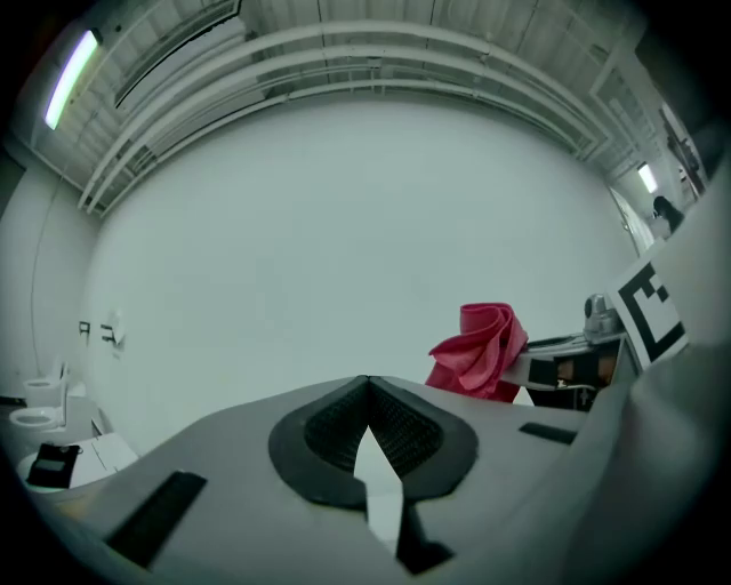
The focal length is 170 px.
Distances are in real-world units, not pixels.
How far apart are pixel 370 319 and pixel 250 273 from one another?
1.337 ft

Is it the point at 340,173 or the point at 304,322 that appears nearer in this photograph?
the point at 304,322

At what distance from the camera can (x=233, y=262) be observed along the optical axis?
0.508m

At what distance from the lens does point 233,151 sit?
0.707m

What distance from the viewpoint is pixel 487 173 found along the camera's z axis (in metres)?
0.609

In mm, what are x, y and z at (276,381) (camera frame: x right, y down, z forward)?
(-246, 248, 414)

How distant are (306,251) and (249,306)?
245mm

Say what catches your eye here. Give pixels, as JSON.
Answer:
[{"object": "red cloth", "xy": [481, 353]}]

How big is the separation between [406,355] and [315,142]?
98.2 cm

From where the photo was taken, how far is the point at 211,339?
0.443 metres

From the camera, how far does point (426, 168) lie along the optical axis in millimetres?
600

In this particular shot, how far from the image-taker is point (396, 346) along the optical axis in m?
0.433

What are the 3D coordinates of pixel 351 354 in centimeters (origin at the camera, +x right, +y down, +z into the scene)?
(-3.9, 16.5, 43.0)

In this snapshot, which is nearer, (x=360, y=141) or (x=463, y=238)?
(x=463, y=238)

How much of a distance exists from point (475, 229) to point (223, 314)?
2.924 ft

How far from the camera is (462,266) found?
48.5 cm

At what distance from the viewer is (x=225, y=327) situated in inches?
17.84

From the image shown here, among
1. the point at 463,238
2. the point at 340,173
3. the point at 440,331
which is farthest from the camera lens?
the point at 340,173
